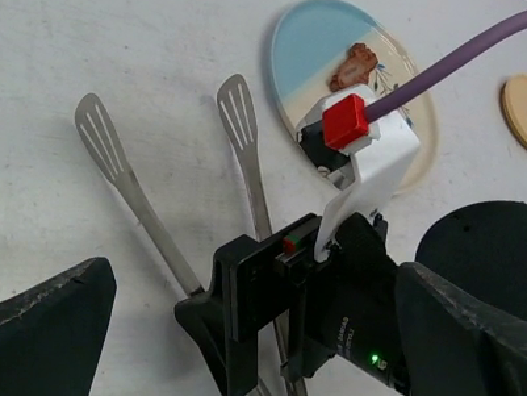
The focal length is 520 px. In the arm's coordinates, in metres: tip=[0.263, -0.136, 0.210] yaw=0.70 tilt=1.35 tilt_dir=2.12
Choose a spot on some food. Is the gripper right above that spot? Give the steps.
Food: at (354, 71)
Going straight down, the gripper lands at: (75, 356)
Offset right in the picture: about 0.210 m
Offset up in the picture: about 0.281 m
Picture right, in the arm's axes = (cos(yaw), sin(yaw)) = (cos(0.70), sin(0.70)) = (0.765, 0.644)
Picture up, in the arm's axes = (-sin(yaw), cos(yaw)) = (-0.644, 0.765)
Move = offset right * picture right + offset up * picture up = 0.210 * (0.765, 0.644) + 0.281 * (-0.644, 0.765) = (-0.020, 0.350) m
New position = tip + move = (0.263, -0.136) + (-0.020, 0.350) = (0.243, 0.214) m
Distance to move = sqrt((-0.020)^2 + 0.350^2) = 0.351 m
Lined up (within 0.02 m)? 0.351 >= 0.02, so no
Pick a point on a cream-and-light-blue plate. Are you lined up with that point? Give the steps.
Cream-and-light-blue plate: at (316, 32)
Going straight down, the gripper lands at: (75, 356)
Offset right in the picture: about 0.172 m
Offset up in the picture: about 0.316 m
Picture right, in the arm's axes = (cos(yaw), sin(yaw)) = (cos(0.70), sin(0.70)) = (0.765, 0.644)
Picture up, in the arm's axes = (-sin(yaw), cos(yaw)) = (-0.644, 0.765)
Move = offset right * picture right + offset up * picture up = 0.172 * (0.765, 0.644) + 0.316 * (-0.644, 0.765) = (-0.072, 0.353) m
New position = tip + move = (0.263, -0.136) + (-0.072, 0.353) = (0.191, 0.217) m
Distance to move = sqrt((-0.072)^2 + 0.353^2) = 0.360 m
Lined up (within 0.02 m)? 0.360 >= 0.02, so no
